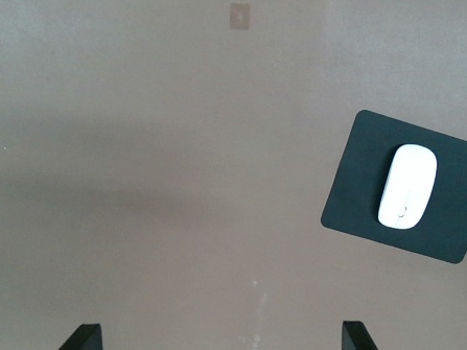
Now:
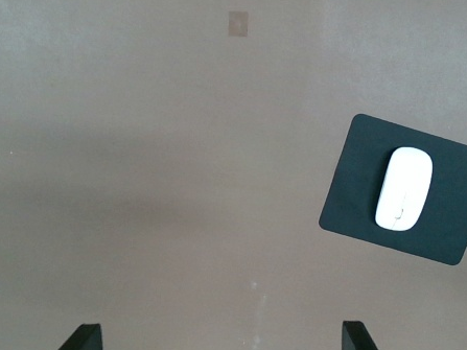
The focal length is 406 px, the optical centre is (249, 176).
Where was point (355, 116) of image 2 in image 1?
[359, 112]
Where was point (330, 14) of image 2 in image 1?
[335, 7]
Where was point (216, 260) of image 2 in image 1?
[216, 258]
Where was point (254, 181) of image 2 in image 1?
[255, 178]
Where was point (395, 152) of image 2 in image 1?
[399, 149]
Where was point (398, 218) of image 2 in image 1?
[401, 217]
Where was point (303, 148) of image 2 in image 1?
[305, 145]
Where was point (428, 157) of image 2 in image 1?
[433, 154]
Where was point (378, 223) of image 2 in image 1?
[381, 221]
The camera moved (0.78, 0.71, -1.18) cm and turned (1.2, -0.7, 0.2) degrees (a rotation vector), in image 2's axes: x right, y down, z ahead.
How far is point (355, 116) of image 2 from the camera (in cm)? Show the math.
Match in image 1: (359, 112)
Lens distortion: small
Corrected for the turn = (359, 112) rotated by (-1.2, 0.7, -0.2) degrees = (364, 120)
Shift in x = 364 - 355 = 9 px, too small to triangulate
Depth ~ 52.5 cm
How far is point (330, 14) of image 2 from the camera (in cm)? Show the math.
Match in image 1: (335, 7)
Lens distortion: small
Corrected for the turn = (335, 7) rotated by (-1.2, 0.7, -0.2) degrees = (339, 16)
Shift in x = 339 - 330 = 9 px, too small to triangulate
Depth ~ 50.0 cm
